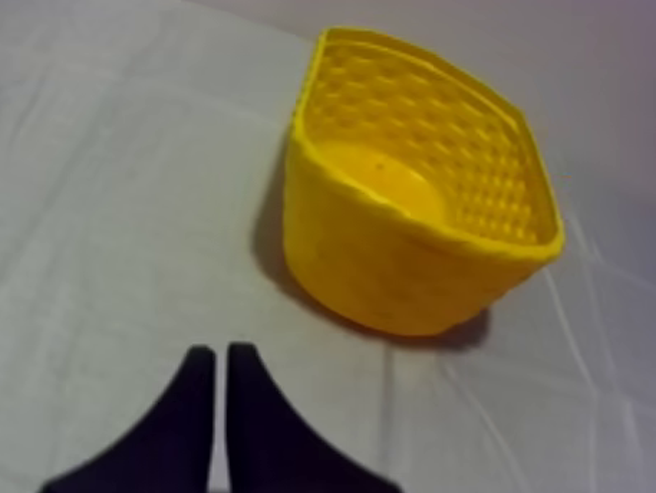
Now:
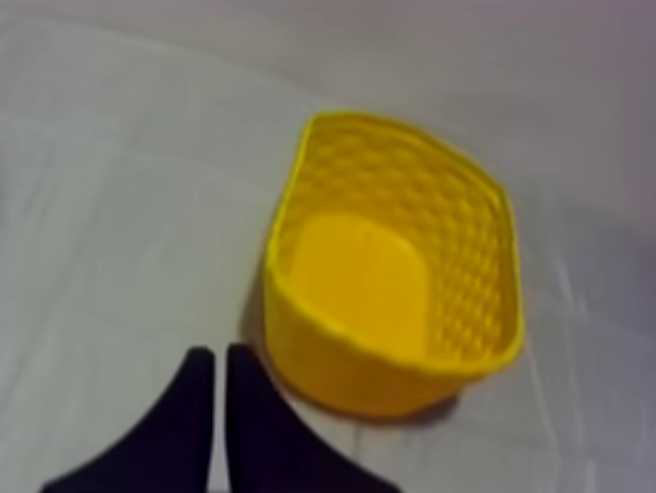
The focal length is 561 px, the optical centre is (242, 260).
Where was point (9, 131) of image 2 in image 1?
[3, 57]
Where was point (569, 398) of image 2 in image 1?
[597, 339]
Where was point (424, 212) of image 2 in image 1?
[437, 142]
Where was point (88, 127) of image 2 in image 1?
[86, 56]
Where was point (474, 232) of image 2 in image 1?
[491, 157]
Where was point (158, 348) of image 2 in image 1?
[161, 256]
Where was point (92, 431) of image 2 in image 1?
[84, 340]
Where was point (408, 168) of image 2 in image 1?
[420, 94]
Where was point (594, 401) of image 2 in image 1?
[622, 344]
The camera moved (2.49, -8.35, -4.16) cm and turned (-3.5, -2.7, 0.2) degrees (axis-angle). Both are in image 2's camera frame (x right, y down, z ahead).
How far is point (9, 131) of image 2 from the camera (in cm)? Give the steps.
In image 1: (3, 57)
Lens distortion: too large to triangulate
Depth ≈ 46.7 cm
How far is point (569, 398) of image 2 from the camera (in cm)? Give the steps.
In image 1: (597, 339)
Lens distortion: too large to triangulate
Depth ≈ 43.2 cm
